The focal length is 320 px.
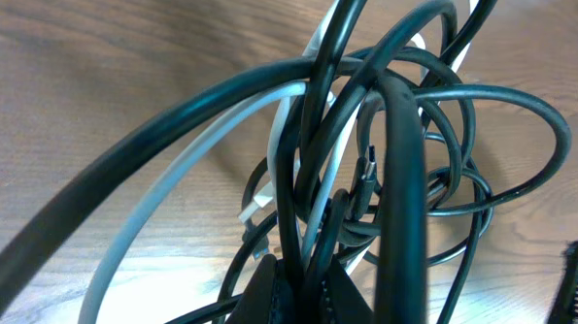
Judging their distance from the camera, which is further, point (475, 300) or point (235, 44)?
point (475, 300)

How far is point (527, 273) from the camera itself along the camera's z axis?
501 mm

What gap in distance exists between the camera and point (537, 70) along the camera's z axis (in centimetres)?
57.7

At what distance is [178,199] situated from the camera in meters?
0.277

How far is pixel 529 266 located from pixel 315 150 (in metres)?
0.601

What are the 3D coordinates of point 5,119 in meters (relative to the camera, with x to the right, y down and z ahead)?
(-0.204, -0.030, 0.230)

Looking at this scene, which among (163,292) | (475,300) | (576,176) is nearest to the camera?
(163,292)

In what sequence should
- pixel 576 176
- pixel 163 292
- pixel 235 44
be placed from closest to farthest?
1. pixel 163 292
2. pixel 235 44
3. pixel 576 176

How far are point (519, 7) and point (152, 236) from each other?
0.714 m

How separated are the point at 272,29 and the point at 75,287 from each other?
0.953ft

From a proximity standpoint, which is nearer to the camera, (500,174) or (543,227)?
(500,174)

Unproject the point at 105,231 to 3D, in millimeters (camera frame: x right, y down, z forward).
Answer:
(-145, 55, 251)

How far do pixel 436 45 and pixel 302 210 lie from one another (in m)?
0.456

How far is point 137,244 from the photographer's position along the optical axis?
0.260 m

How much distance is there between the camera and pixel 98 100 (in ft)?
0.843

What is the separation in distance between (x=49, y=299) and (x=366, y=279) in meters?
0.296

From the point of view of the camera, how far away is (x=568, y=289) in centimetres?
25.1

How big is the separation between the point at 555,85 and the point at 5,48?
2.705 ft

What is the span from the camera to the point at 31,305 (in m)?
0.228

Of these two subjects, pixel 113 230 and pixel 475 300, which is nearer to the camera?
pixel 113 230

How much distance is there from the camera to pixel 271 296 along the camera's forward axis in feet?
0.222

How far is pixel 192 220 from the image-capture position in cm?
28.1

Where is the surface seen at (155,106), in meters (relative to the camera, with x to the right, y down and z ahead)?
(-0.115, -0.049, 0.276)
